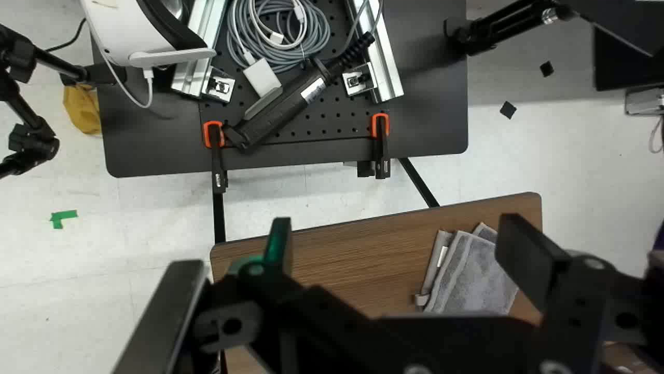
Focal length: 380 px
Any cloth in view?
Yep.
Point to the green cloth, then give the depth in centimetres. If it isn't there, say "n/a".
n/a
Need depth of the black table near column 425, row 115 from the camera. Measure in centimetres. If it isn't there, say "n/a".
66.7 cm.
